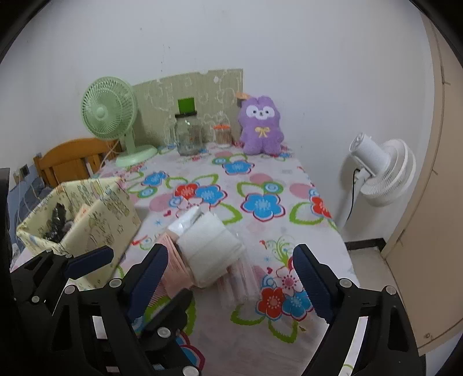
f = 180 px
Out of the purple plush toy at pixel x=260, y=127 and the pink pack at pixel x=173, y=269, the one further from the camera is the purple plush toy.
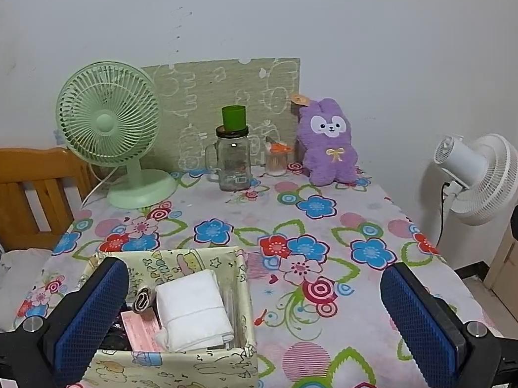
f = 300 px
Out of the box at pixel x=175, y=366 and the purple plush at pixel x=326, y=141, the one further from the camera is the purple plush.
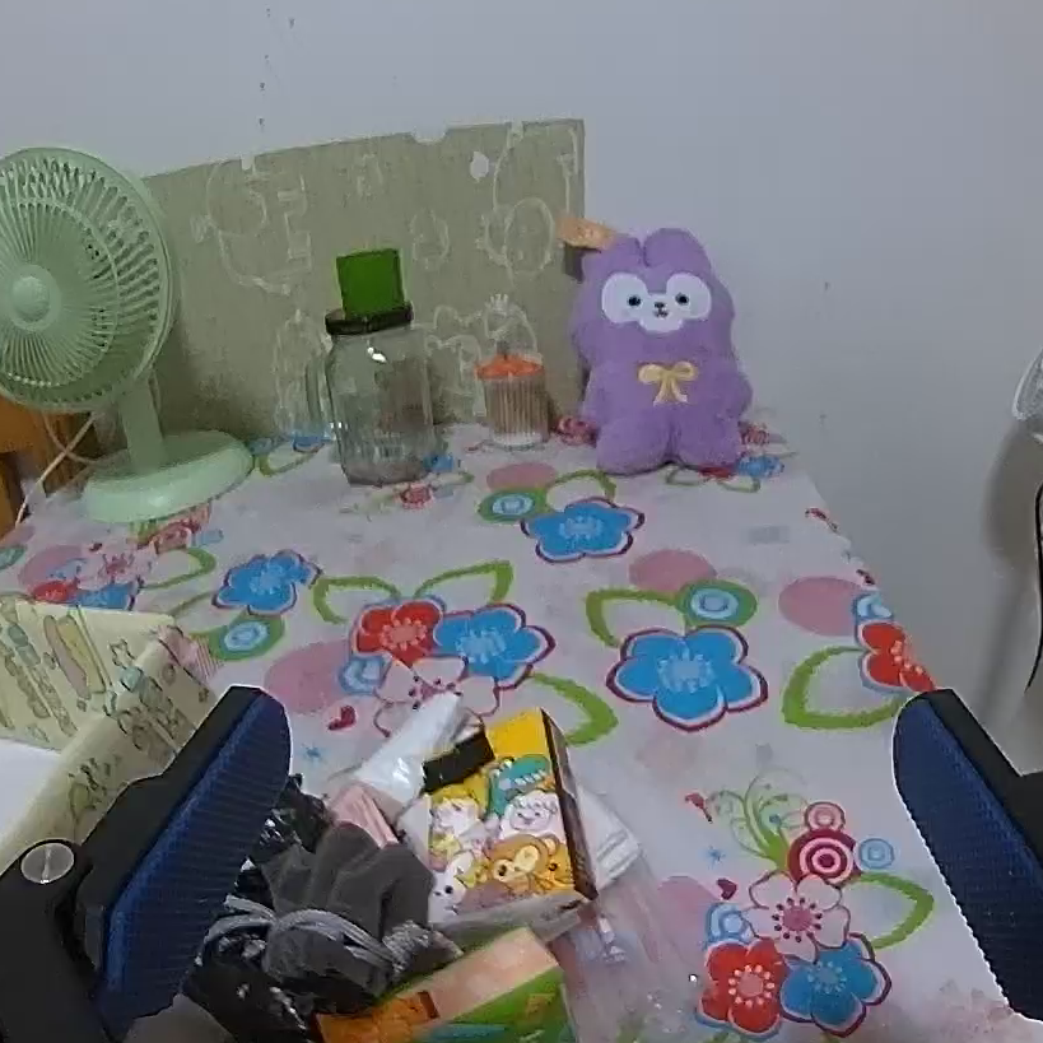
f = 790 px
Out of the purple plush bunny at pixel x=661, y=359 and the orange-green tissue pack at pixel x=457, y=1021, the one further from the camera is the purple plush bunny.
